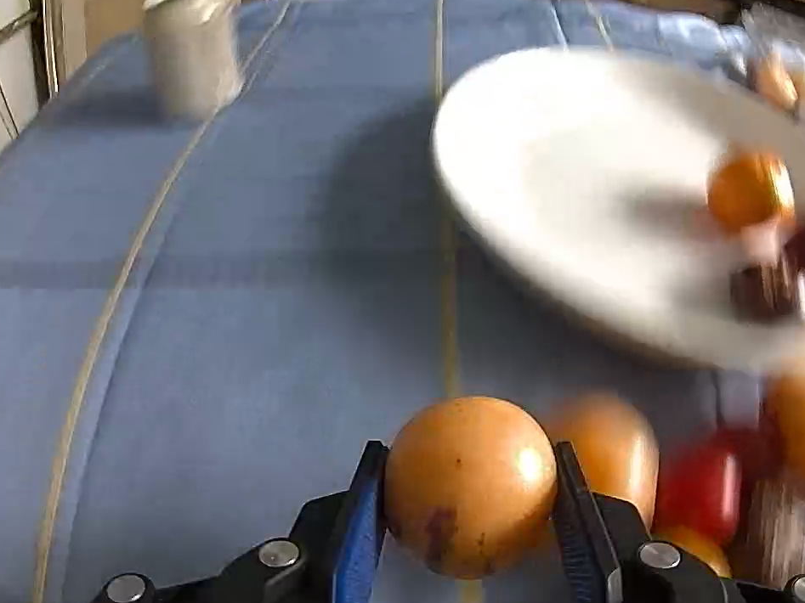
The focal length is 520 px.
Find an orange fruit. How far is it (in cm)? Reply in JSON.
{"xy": [749, 191], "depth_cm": 22.7}
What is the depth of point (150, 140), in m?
0.28
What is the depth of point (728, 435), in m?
0.16
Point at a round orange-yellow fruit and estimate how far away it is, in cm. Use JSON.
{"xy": [470, 479], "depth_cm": 10.0}
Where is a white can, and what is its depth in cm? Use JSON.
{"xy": [187, 15], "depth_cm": 24.8}
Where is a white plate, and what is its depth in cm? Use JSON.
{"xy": [579, 160], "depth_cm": 28.2}
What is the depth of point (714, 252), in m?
0.24
